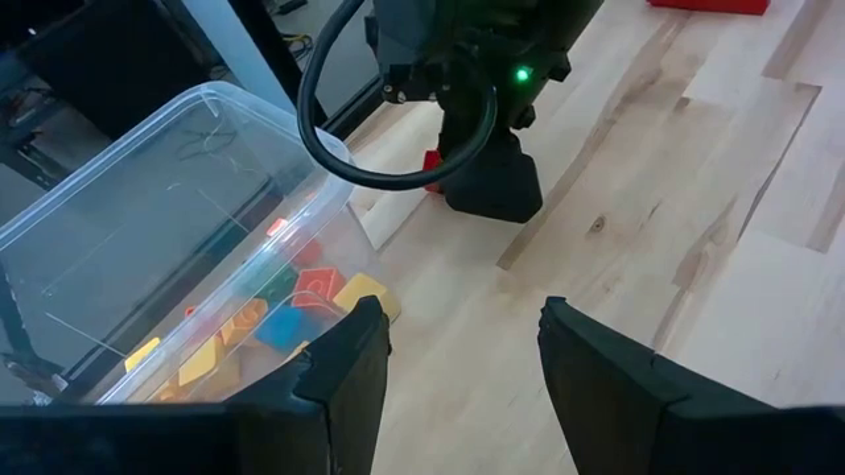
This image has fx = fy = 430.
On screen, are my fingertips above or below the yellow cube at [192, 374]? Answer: In the frame, the fingertips are above the yellow cube at [192, 374].
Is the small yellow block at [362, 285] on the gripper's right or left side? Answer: My answer: left.
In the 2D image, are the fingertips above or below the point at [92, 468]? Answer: In the 2D image, the fingertips are above the point at [92, 468].
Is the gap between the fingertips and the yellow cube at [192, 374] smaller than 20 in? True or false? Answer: True.
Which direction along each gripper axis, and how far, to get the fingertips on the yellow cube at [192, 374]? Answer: You'd move 128 mm to the left, 80 mm down and 81 mm forward.
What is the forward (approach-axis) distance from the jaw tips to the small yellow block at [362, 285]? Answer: 177 mm along the approach axis.
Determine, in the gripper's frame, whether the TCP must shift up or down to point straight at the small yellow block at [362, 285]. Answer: It's down in the gripper's frame.
